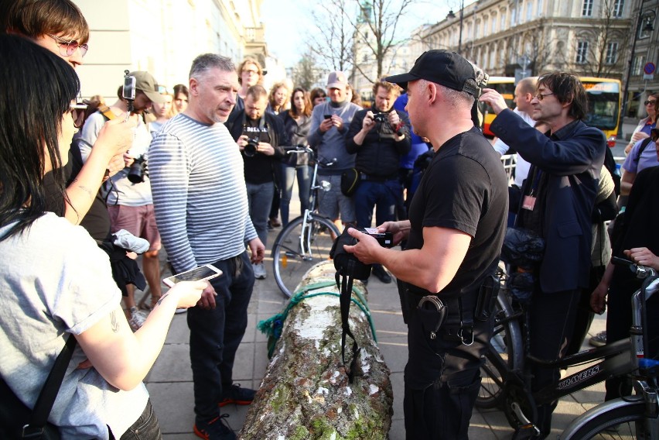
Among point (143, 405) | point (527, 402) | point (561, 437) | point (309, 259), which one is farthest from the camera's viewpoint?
point (309, 259)

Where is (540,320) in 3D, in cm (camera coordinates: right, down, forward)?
(131, 62, 262)

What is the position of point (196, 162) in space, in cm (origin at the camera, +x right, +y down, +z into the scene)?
(-73, -32, 233)

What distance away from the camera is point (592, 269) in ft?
9.11

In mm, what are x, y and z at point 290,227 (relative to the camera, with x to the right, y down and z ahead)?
(-454, 85, 4898)

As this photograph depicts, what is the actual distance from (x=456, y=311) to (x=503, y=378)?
133cm

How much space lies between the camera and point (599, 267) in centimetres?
278

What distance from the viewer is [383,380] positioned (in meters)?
2.33

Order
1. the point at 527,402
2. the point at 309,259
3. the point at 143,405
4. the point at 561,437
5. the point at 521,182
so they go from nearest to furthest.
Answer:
1. the point at 143,405
2. the point at 561,437
3. the point at 527,402
4. the point at 521,182
5. the point at 309,259

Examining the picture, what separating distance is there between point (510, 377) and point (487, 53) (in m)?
71.0

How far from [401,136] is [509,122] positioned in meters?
2.22

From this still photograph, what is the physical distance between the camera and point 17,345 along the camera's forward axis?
1.08m

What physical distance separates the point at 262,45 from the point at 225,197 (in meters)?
32.1

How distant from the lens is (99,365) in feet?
3.78

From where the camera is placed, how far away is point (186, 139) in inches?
90.3

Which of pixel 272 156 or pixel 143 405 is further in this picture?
pixel 272 156

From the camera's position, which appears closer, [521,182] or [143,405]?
[143,405]

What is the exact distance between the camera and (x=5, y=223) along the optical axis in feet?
3.33

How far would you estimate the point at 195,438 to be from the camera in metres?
2.67

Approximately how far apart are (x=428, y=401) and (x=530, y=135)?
156cm

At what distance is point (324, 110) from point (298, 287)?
118 inches

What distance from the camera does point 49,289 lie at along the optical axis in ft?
3.36

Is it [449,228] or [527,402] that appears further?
[527,402]
